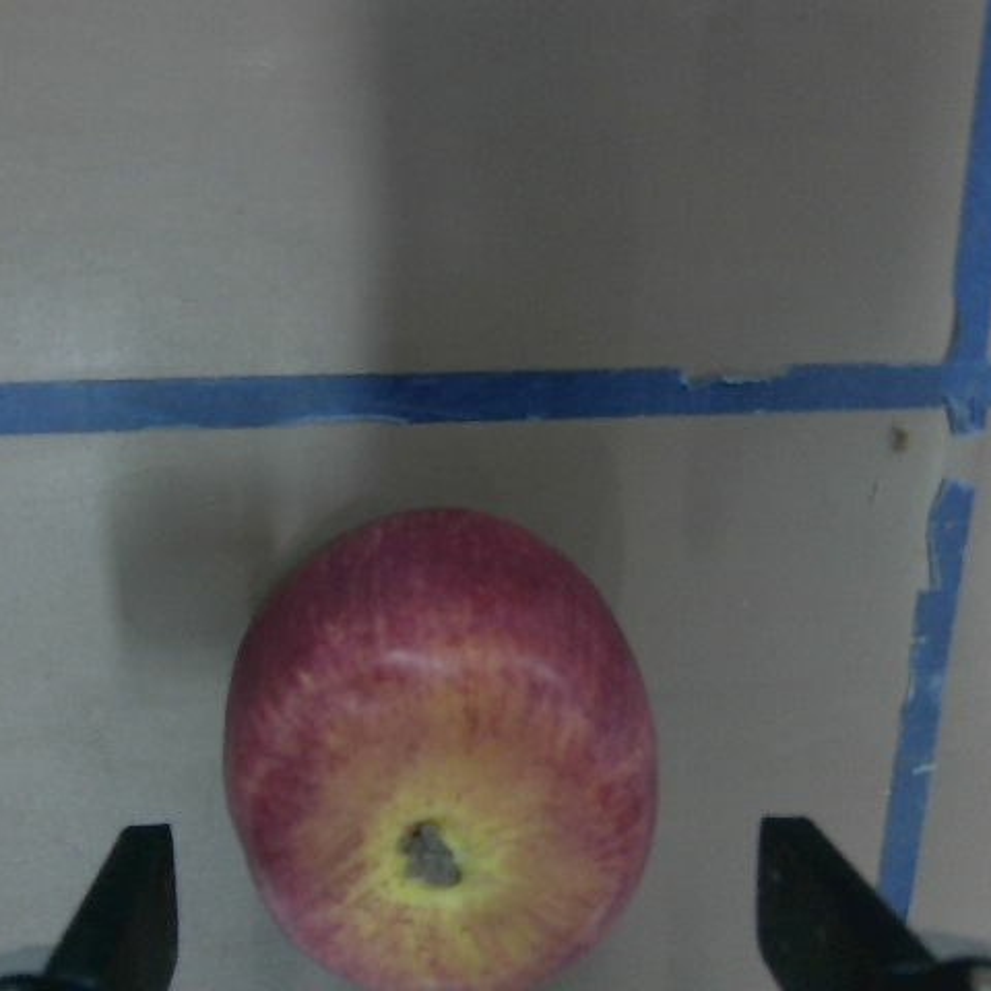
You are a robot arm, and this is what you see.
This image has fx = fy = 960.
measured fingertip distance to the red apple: 3.1 centimetres
